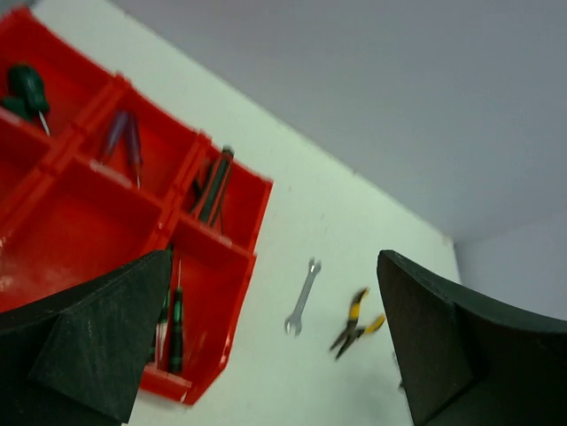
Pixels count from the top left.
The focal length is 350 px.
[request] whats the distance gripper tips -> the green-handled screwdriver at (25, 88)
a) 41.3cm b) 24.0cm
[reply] a)
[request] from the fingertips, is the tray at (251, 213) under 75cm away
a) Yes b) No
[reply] a)
